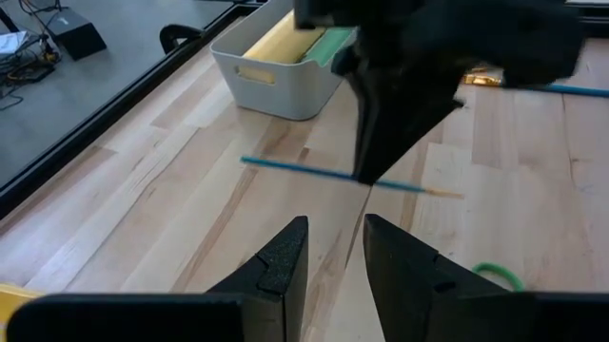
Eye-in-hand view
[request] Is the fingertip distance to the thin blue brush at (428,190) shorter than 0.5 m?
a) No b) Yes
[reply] b)
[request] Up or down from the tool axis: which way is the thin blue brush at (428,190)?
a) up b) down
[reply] b)
